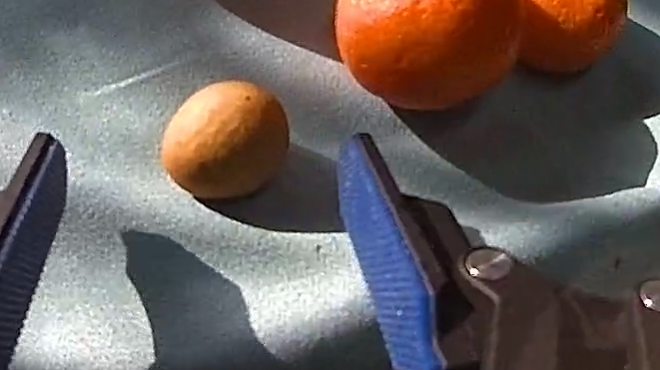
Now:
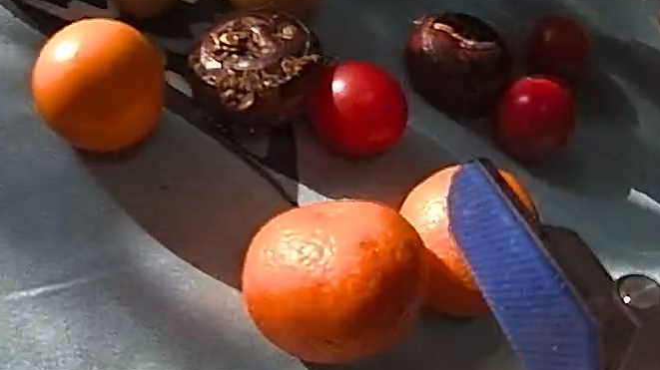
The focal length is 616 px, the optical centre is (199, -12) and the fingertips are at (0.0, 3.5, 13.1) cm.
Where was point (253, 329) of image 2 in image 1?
[356, 91]
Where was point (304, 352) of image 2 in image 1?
[409, 99]
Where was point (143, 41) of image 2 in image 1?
out of view
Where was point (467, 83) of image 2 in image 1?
out of view
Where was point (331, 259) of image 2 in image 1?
out of view
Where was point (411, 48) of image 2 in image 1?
out of view
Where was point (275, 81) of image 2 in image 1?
out of view
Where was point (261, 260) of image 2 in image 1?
out of view
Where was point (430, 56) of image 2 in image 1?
out of view
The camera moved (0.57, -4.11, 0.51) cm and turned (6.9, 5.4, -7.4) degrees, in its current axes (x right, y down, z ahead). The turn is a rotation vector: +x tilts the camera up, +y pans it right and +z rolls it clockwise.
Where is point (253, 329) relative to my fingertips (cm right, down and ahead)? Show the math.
Match in image 1: (356, 91)
Lens distortion: too large to triangulate
Estimated depth ≈ 14.5 cm
Right of the camera ≈ 1.4 cm
Down from the camera ≈ 9.1 cm
Offset = (right, down, depth) - fingertips = (1.4, 9.1, 14.5) - (0.0, 3.5, 13.1) = (1.4, 5.6, 1.4) cm
Between the fingers? no
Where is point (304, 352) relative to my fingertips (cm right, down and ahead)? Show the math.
Match in image 1: (409, 99)
Lens distortion: too large to triangulate
Estimated depth ≈ 12.3 cm
Right of the camera ≈ 2.4 cm
Down from the camera ≈ 8.5 cm
Offset = (right, down, depth) - fingertips = (2.4, 8.5, 12.3) - (0.0, 3.5, 13.1) = (2.4, 5.0, -0.8) cm
Between the fingers? no
